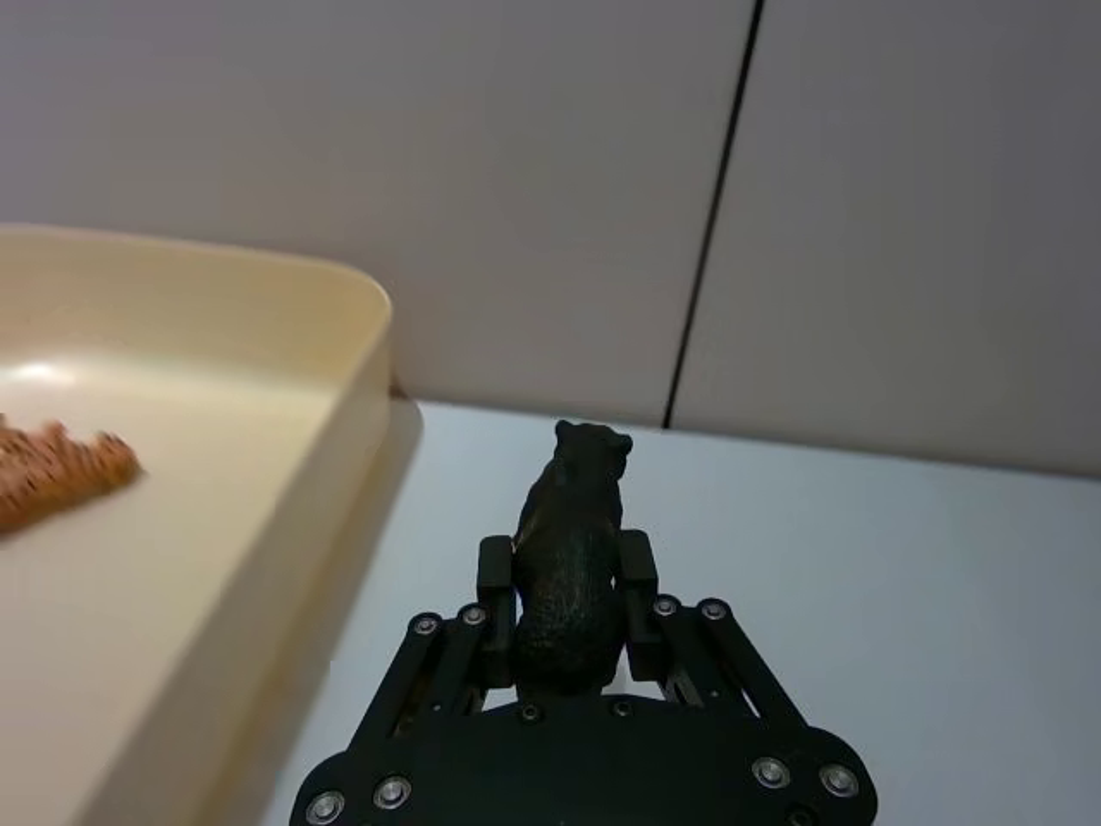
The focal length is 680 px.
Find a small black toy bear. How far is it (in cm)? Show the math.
Position in the image: (570, 548)
Edge pixels: (512, 557), (617, 561)
Span in the image = √((617 − 512)² + (561 − 557)²) = 105 px
Real span ≈ 2.5 cm
Distance = focal length × real span ÷ span in the image = 680 × 2.5 ÷ 105 = 16.2 cm
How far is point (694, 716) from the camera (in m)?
0.11
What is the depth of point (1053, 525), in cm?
36.2
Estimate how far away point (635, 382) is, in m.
0.39
